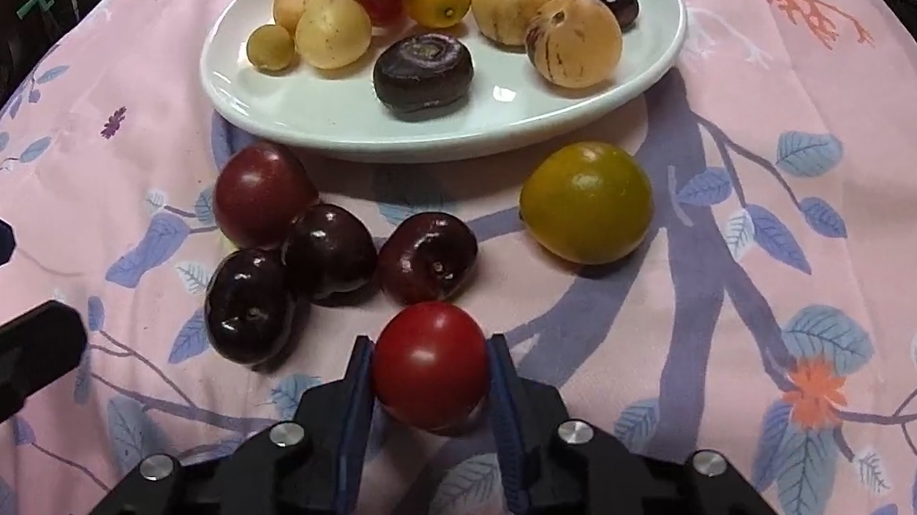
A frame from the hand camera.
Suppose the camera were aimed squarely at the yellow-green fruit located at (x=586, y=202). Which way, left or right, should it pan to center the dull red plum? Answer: left
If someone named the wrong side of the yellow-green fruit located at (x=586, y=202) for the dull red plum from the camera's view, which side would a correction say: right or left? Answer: left
